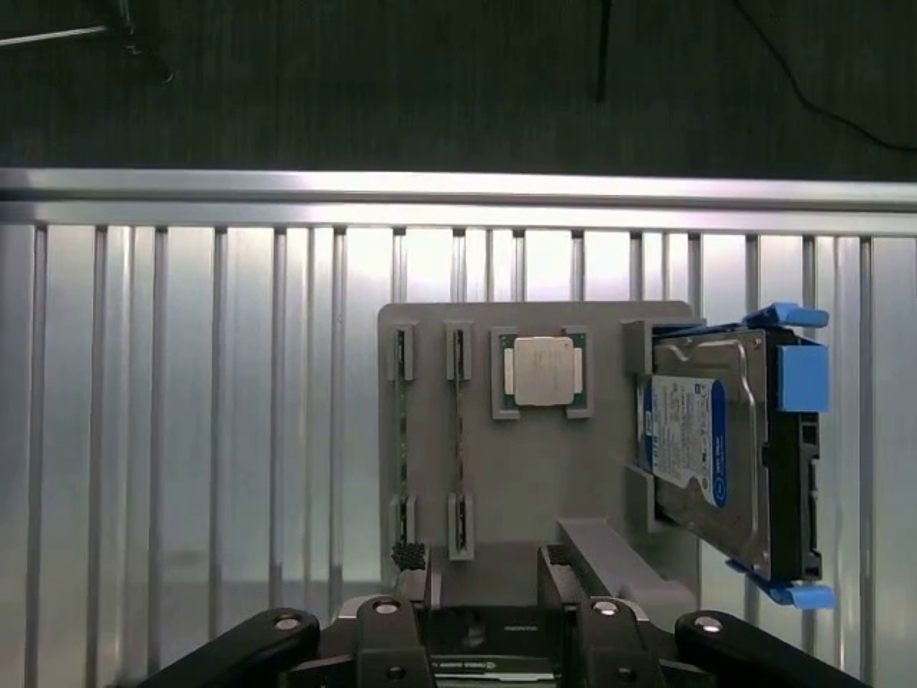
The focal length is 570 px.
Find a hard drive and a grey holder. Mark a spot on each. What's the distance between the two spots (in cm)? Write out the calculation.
Hard drive: pixel (709, 437), depth ~ 26.7 cm
Grey holder: pixel (538, 475), depth ~ 36.7 cm
Offset in the image plane ~ 7.8 cm
Depth offset = 36.7 - 26.7 = 10.0 cm
Straight-line distance = sqrt(offset in the image plane**2 + depth offset**2) = sqrt(7.8**2 + 10.0**2) = 12.7 cm
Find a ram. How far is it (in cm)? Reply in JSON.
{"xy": [459, 432], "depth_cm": 36.3}
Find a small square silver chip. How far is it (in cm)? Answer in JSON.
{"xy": [540, 373], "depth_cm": 35.6}
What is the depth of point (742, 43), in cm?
126.9
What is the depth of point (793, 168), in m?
1.257
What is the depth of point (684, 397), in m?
0.293
